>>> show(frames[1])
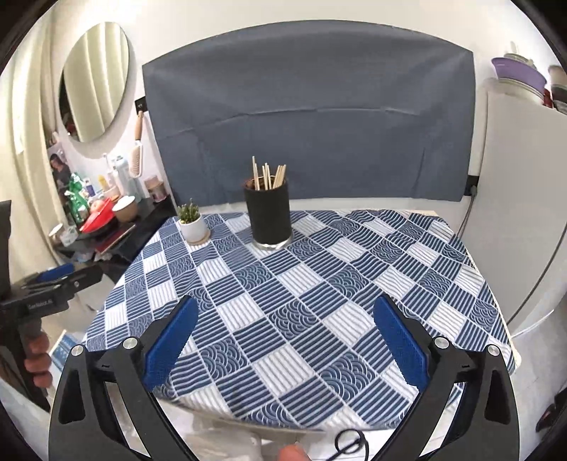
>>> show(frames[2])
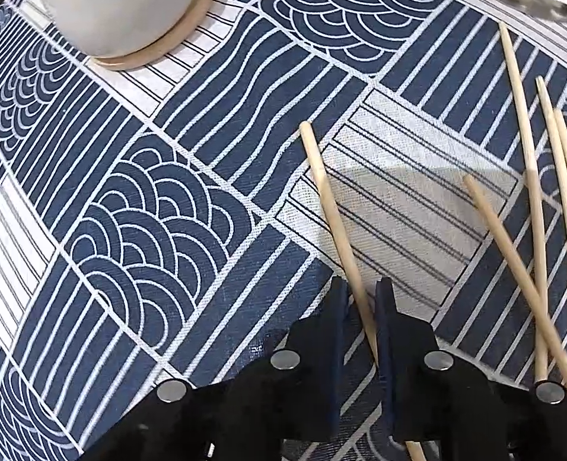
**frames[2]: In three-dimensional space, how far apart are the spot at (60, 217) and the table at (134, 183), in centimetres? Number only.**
4.7

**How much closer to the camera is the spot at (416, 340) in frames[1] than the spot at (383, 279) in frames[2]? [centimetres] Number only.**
5.1

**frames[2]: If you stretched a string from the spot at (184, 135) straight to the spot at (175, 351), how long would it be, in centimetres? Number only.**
8.8

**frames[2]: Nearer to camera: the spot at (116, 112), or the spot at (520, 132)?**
spot at (520, 132)

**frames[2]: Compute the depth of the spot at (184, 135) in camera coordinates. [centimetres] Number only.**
15.1

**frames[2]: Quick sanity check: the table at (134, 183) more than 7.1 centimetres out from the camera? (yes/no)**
Yes.

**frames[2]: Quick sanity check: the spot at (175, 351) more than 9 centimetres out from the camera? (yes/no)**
Yes.

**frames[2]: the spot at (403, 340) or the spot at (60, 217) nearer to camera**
spot at (403, 340)

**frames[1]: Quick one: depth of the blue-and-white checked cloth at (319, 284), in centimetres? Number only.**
44.3

